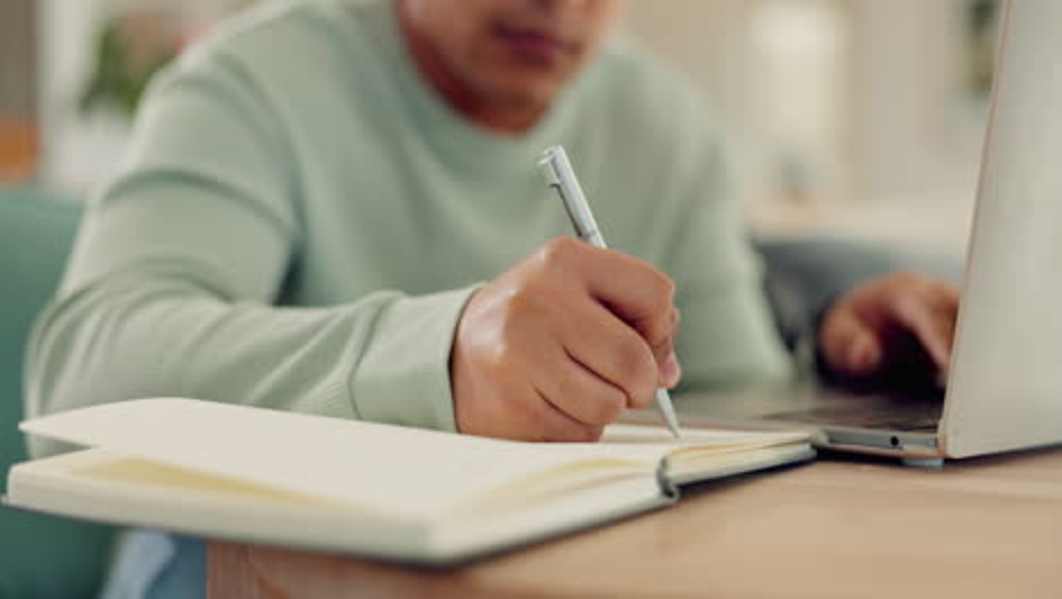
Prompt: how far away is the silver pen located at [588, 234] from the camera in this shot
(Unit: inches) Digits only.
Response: 29.0

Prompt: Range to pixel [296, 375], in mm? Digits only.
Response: 755

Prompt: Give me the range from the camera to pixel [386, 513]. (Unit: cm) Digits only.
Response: 53.3

